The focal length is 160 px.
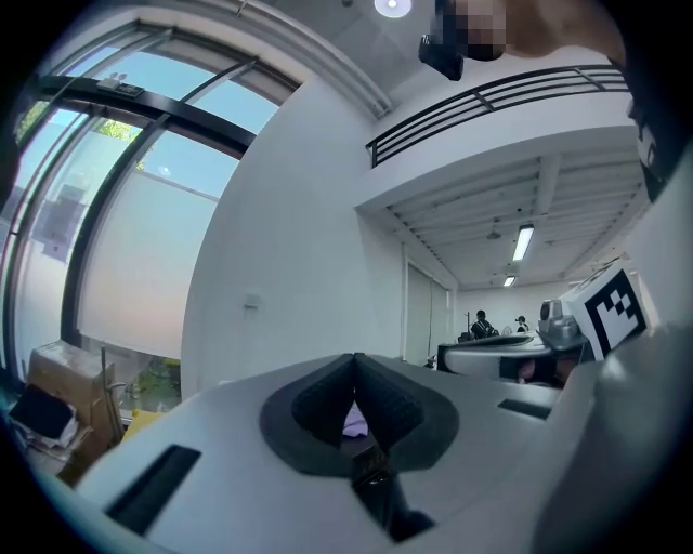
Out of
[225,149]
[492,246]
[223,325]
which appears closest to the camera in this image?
[223,325]

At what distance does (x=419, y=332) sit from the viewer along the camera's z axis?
292.6 cm

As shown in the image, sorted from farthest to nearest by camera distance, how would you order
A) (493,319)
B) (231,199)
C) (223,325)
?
(493,319) > (231,199) > (223,325)

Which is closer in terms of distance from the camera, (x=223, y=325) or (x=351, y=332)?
(x=223, y=325)

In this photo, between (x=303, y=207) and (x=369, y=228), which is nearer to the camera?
(x=303, y=207)

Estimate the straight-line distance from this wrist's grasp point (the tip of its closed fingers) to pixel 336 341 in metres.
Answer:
1.31

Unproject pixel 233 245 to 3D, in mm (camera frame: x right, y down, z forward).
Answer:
(-702, -179, 860)

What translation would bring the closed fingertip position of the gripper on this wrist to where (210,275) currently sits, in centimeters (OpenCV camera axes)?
(-78.3, -4.8, 64.2)

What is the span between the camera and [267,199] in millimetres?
1039

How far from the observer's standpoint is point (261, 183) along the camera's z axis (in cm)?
100.7

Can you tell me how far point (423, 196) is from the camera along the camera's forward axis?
173.0 centimetres

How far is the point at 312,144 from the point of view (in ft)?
4.51

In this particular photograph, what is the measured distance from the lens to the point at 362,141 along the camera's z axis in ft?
6.81

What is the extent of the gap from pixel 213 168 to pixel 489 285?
659.8 centimetres

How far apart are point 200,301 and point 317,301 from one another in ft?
2.60

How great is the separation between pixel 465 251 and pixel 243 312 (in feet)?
11.96

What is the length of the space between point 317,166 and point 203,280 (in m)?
1.39

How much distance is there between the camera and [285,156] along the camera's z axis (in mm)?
1152

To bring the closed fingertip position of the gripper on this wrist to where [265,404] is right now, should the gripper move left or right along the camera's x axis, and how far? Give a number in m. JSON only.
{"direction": "left", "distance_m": 0.043}

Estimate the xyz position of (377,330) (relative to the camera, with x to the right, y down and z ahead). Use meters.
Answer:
(0.314, 0.623, 1.730)

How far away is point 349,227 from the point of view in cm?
162.3

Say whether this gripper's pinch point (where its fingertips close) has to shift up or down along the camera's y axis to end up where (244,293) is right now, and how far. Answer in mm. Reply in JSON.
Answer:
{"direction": "down", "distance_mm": 64}

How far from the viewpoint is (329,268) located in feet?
4.54

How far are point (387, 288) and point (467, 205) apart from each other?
1471 millimetres

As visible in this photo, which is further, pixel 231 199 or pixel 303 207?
pixel 303 207

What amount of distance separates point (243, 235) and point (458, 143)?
1794mm

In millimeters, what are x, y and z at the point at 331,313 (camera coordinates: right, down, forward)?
(-142, 325, 1330)
